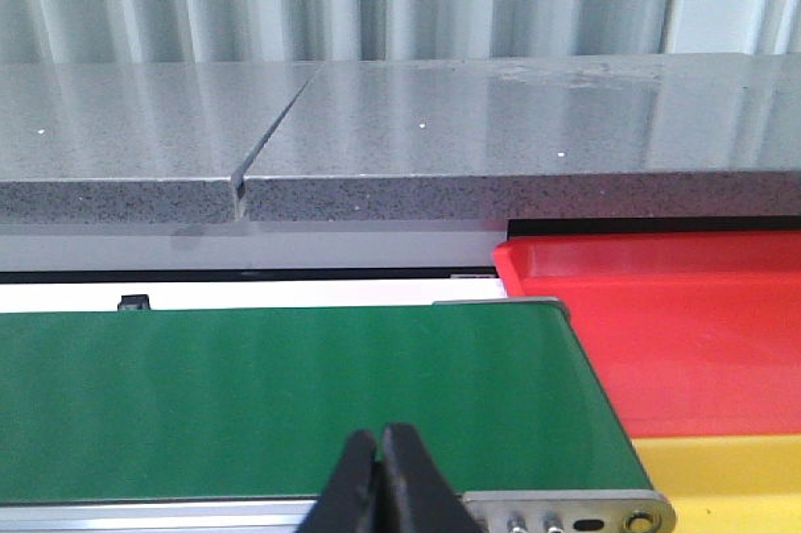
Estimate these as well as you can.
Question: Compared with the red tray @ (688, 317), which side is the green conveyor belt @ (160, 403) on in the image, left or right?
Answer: left

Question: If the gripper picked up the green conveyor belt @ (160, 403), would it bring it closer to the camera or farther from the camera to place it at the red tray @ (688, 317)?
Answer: farther

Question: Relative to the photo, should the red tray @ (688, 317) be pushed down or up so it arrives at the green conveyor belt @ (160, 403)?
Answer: down

